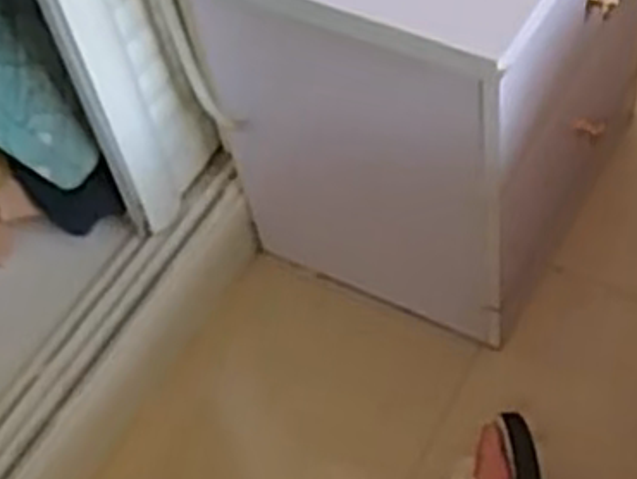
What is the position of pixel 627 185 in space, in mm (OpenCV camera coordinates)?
(368, -65, 1289)

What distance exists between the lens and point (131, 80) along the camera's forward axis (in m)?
1.06

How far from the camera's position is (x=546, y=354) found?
1.16 meters

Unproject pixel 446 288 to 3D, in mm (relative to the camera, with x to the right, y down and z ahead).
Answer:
(135, 51, 1152)

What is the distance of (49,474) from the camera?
1.09 m

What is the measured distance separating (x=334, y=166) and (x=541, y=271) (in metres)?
0.25

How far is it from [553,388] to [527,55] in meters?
0.42

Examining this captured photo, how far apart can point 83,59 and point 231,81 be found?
0.15m

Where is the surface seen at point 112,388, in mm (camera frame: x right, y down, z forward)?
(-202, 148, 1129)

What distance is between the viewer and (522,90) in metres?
0.89

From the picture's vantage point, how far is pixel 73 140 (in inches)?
43.55

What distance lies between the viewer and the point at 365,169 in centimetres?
110.8

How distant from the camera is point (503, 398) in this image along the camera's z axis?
1158 mm

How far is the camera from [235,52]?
1056 millimetres

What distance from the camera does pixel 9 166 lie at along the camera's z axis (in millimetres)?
1161

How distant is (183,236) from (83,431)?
0.719ft

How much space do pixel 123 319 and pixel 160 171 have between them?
0.506ft
